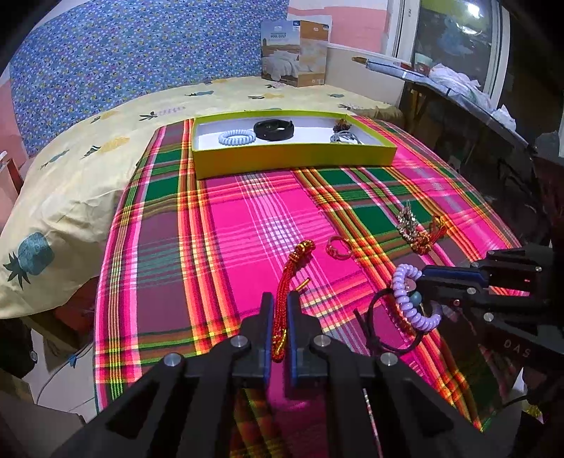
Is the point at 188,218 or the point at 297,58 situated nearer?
the point at 188,218

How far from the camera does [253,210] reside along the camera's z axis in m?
0.189

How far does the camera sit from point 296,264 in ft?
0.490

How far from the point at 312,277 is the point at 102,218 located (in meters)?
0.433

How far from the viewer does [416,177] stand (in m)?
0.276

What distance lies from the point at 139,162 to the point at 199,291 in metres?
0.233

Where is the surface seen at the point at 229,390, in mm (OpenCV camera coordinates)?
(-16, 47, 56)

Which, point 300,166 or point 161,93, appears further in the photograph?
point 161,93

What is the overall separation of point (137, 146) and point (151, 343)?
548 millimetres

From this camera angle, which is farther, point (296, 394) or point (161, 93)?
point (161, 93)

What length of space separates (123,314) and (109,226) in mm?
352

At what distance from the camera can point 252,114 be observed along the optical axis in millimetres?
313

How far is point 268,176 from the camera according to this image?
23.0 cm

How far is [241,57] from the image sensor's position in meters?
1.115

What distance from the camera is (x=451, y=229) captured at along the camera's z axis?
8.01 inches

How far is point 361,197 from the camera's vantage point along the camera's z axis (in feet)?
0.718

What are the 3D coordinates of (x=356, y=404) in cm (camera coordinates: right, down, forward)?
(2.3, 4.7, 4.7)
